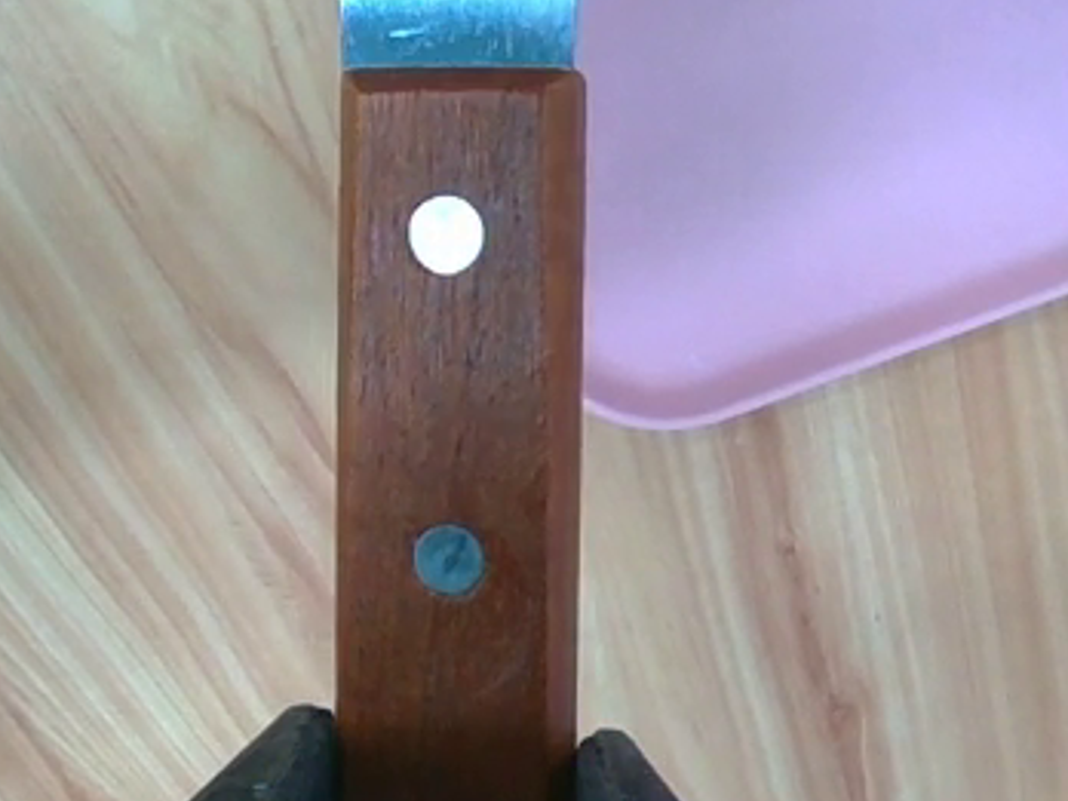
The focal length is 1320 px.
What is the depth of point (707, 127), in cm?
25.5
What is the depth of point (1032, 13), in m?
0.252
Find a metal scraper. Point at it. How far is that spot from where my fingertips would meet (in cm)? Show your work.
Where the fingertips would meet: at (455, 747), depth ≈ 14.9 cm
Metal scraper: at (452, 440), depth ≈ 12.4 cm
Ahead = object depth - fingertip depth = 12.4 - 14.9 = -2.5 cm
Right of the fingertips ≈ 0.1 cm
Down from the fingertips ≈ -3.2 cm
Straight-line distance = √(ahead² + right² + down²) = √((-2.5)² + 0.1² + (-3.2)²) = 4.1 cm
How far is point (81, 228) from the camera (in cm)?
24.9
